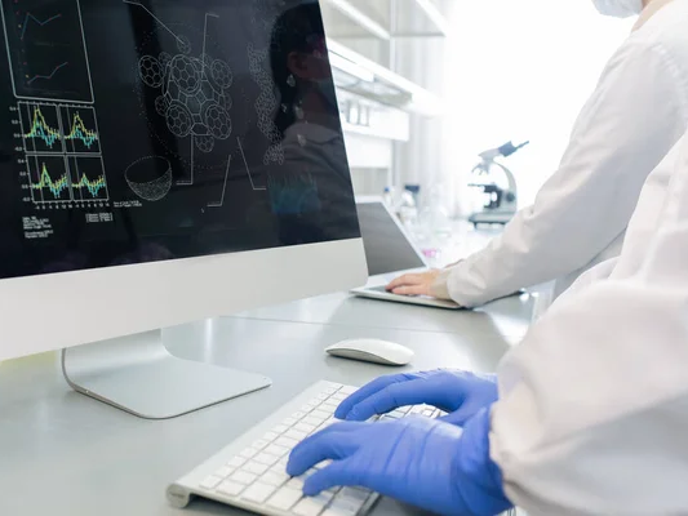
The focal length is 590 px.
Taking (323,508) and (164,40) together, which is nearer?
(323,508)

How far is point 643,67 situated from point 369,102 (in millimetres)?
2043

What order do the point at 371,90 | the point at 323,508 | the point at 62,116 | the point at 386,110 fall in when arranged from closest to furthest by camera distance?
the point at 323,508 → the point at 62,116 → the point at 371,90 → the point at 386,110

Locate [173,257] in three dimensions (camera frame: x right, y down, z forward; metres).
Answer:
(-0.19, 0.00, 0.66)

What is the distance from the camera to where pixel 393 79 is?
6.87 feet

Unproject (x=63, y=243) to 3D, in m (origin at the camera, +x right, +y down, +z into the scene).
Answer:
(-0.27, -0.01, 0.56)

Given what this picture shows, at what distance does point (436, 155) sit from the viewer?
13.0ft

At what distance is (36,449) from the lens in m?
0.55

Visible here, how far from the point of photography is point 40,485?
48 centimetres

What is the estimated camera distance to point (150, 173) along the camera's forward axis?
2.13ft

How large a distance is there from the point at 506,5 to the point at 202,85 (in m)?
3.43

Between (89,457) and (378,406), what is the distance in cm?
28

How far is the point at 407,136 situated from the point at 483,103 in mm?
524

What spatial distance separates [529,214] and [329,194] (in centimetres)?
52

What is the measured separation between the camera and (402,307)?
4.25 ft

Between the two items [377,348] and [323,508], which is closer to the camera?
[323,508]

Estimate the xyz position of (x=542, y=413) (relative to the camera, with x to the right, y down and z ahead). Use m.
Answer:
(0.15, 0.12, 0.45)

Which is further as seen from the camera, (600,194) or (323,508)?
(600,194)

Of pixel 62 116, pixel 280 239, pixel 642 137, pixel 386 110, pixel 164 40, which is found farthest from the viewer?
pixel 386 110

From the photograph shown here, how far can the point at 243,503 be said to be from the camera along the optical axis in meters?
0.44

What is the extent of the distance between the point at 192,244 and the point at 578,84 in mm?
3421

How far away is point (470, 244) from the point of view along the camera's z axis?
8.13ft

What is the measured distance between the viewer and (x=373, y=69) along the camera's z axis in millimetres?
1889
